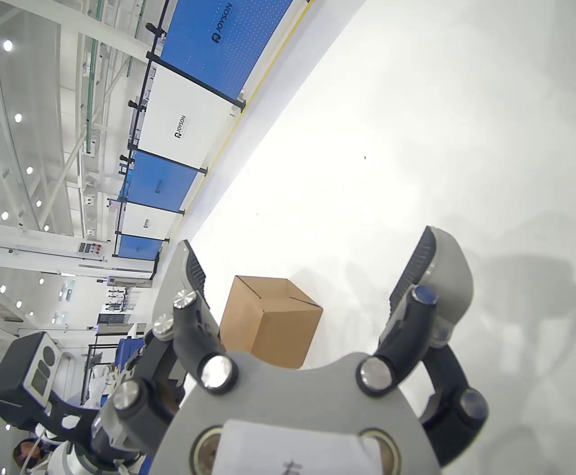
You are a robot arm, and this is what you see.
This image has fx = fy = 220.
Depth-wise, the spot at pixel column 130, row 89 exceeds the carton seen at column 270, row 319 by 10.9 feet.
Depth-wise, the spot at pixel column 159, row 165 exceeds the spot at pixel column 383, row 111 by 11.4 feet.
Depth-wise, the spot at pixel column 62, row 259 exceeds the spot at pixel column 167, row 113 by 2.5 feet.
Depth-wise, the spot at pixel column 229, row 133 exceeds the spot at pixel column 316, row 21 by 5.1 feet.
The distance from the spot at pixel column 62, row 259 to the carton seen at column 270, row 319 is 18.4 feet.
